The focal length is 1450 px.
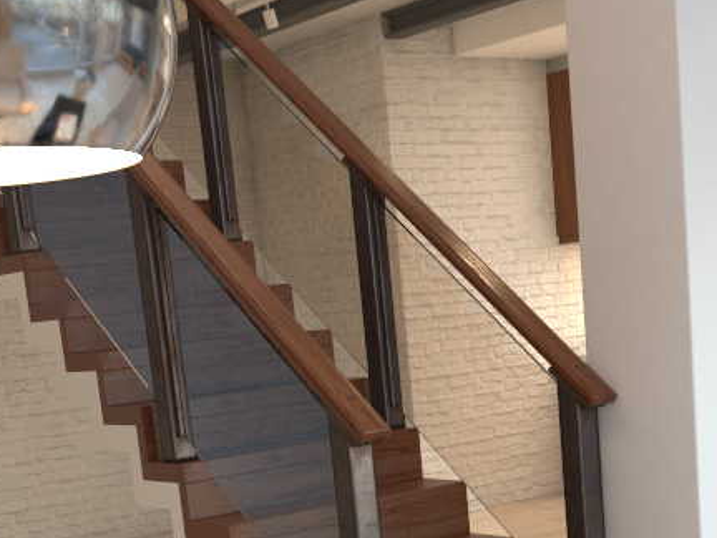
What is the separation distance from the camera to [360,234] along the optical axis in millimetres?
5460

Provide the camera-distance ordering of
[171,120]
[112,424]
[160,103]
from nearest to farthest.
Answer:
[160,103] → [112,424] → [171,120]

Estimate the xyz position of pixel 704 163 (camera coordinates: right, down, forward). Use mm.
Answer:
(1009, -298, 4383)

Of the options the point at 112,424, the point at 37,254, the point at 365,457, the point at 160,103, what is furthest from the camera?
the point at 37,254

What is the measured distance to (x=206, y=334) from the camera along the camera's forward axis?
4.71 metres

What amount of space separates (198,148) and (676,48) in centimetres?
260

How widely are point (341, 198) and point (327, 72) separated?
4111mm

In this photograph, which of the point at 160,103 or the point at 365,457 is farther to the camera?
the point at 365,457

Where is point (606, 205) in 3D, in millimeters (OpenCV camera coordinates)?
(760, -188, 4586)

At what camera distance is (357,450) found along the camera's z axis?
407 centimetres

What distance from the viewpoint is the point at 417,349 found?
529 cm

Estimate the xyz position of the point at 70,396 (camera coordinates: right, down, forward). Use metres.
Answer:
(-1.07, 0.47, 5.46)

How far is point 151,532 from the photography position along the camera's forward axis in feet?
31.8

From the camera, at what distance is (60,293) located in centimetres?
571

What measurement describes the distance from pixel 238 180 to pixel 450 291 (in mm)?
1394

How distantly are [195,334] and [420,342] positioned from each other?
2.96 feet

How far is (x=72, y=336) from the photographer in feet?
17.9

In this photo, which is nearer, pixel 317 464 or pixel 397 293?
pixel 317 464

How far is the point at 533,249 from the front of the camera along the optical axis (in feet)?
32.1

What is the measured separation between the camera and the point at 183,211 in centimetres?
473

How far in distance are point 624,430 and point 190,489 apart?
1445 millimetres

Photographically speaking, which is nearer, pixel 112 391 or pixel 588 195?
pixel 588 195

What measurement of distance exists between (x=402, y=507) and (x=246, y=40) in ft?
6.61
